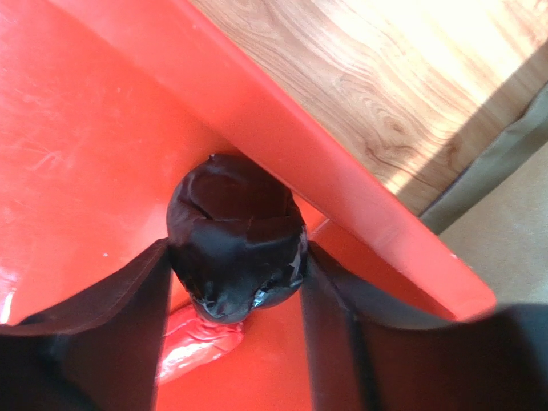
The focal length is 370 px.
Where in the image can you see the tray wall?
(284, 112)

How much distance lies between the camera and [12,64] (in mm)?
114

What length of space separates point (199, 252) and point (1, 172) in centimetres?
9.0

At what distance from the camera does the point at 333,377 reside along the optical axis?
0.092 metres

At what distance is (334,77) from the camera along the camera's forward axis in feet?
0.501

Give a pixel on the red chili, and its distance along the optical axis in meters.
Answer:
(198, 346), 0.184 meters

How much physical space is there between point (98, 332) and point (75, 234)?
108 mm

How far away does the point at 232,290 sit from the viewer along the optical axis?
11.8cm

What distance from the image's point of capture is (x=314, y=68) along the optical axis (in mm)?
148

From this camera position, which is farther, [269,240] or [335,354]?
[269,240]

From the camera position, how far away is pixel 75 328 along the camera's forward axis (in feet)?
0.198

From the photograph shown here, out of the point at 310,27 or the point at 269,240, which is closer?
the point at 269,240

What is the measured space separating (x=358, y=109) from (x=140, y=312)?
4.82 inches

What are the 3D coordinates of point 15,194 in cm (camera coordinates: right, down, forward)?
(-10.7, -0.5, 14.0)

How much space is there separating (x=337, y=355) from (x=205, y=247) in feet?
0.165

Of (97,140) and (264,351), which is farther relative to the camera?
(264,351)

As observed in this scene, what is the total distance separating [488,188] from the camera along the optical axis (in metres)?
0.198

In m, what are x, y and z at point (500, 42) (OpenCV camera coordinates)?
(0.094, -0.069, 0.165)

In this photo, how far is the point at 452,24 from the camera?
15.4 centimetres
